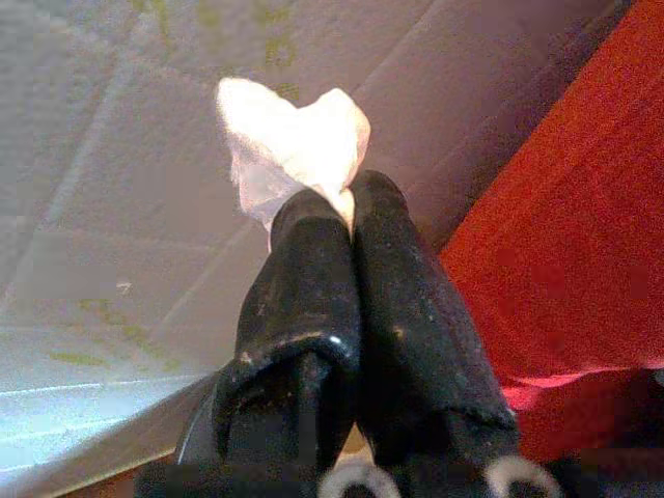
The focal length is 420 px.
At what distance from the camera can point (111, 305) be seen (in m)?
0.268

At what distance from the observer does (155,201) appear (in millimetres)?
205

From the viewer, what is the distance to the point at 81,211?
195mm

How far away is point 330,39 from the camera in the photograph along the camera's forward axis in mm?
170

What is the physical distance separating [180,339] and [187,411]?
221 mm

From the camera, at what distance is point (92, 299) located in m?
0.255

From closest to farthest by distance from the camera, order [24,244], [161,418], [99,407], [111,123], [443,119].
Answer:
1. [111,123]
2. [24,244]
3. [443,119]
4. [99,407]
5. [161,418]

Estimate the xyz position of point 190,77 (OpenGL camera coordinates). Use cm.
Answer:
(-5.3, 6.5, -16.0)

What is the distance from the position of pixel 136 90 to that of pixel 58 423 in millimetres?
384

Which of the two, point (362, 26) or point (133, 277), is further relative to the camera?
point (133, 277)

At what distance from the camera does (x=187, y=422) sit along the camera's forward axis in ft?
1.564

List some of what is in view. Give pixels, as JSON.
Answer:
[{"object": "crumpled white tissue", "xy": [292, 145]}]

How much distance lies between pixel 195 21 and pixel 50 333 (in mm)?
229

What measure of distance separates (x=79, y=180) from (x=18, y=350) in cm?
16.6

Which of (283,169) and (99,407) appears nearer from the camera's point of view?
(283,169)

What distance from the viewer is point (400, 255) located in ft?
0.205

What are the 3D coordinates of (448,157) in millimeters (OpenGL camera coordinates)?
(77, 55, -263)

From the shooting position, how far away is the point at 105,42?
0.139 m
